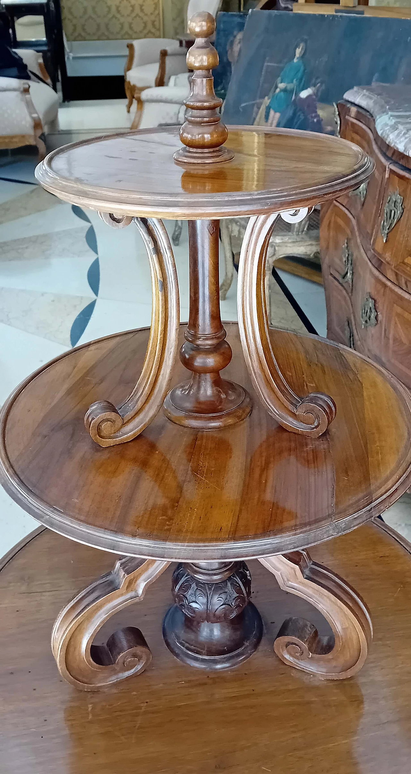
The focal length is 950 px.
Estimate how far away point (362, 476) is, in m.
1.287
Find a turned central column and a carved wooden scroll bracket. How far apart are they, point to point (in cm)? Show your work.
Turned central column: pixel (204, 271), depth ≈ 137.6 cm
Carved wooden scroll bracket: pixel (159, 343), depth ≈ 137.3 cm
Gap in the image plane ≈ 12.2 cm
Depth gap = 137.6 − 137.3 = 0.3 cm
Straight-line distance = √(gap in the image plane² + depth gap²) = √(12.2² + 0.3²) = 12.2 cm
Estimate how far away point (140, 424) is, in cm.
136.8
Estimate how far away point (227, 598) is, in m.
1.492
